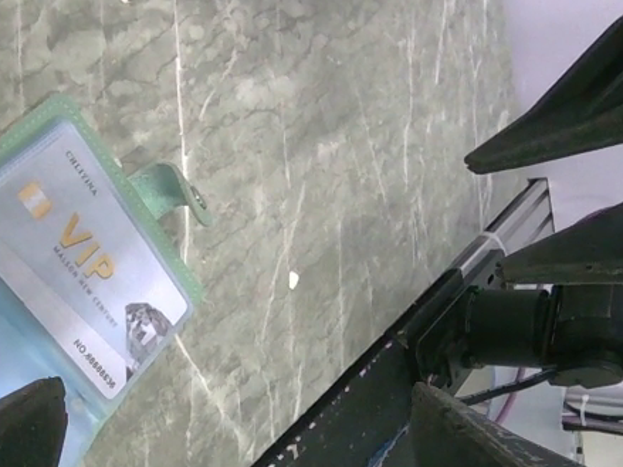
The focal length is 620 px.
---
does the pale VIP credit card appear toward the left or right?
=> left
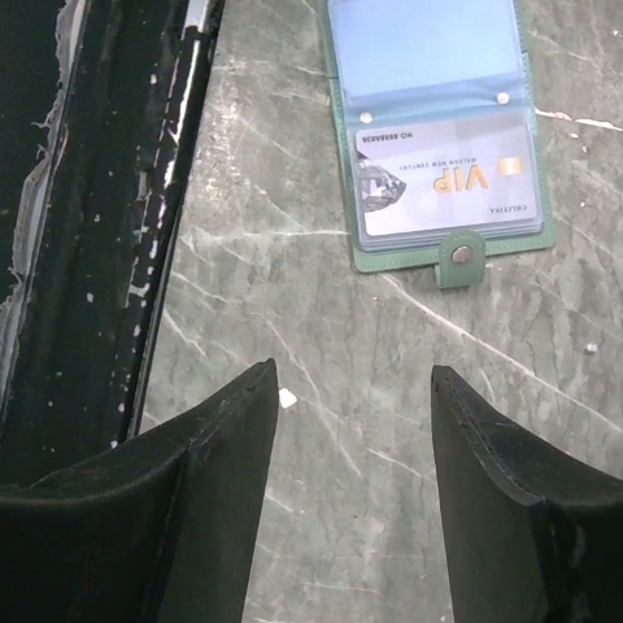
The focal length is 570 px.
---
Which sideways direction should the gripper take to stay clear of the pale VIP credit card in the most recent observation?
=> left
